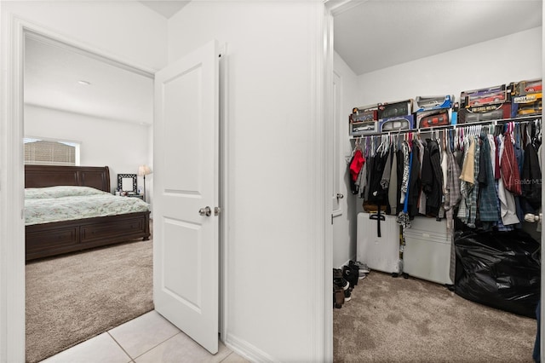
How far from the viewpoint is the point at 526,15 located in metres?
2.11

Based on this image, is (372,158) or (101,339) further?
(372,158)

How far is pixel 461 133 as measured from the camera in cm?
246

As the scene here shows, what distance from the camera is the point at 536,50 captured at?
7.47ft

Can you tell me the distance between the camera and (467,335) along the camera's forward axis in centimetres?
174

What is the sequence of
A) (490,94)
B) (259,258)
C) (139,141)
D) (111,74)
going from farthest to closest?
(139,141) > (111,74) > (490,94) > (259,258)

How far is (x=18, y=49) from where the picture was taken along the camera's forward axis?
1374 mm

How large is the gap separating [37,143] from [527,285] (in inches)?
297

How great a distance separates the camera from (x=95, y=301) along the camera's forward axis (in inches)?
86.2

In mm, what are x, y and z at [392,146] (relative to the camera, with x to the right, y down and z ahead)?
(1355, -400, 2775)

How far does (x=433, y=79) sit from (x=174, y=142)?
2.90 meters

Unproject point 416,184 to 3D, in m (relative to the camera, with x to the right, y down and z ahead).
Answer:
(1.49, 0.03, 2.52)

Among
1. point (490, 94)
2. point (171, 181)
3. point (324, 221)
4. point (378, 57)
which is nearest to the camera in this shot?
point (324, 221)

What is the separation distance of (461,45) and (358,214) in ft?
6.97

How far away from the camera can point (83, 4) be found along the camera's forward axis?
1616 millimetres

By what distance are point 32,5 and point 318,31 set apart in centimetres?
166

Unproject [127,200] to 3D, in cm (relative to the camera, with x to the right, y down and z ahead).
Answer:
(-246, 32, 416)

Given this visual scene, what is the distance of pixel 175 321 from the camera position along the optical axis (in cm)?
182

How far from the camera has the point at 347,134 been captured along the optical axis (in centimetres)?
309

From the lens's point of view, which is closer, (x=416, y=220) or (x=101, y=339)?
(x=101, y=339)

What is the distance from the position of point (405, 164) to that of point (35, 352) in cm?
334

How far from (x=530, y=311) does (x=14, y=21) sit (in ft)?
13.0
